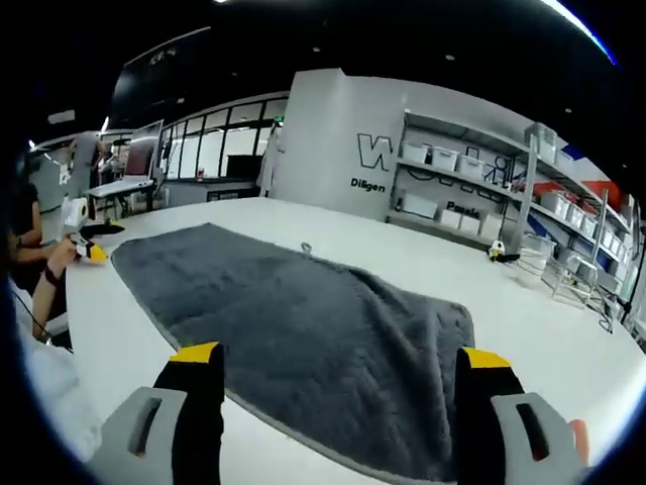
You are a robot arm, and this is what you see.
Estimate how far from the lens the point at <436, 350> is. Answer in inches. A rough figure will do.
8
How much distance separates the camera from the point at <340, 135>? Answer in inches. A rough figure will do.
102
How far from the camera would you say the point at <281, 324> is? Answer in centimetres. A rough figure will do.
24
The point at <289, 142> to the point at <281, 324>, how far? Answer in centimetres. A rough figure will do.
302
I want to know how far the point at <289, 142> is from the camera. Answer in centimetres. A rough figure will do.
270
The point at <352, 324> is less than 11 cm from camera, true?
no
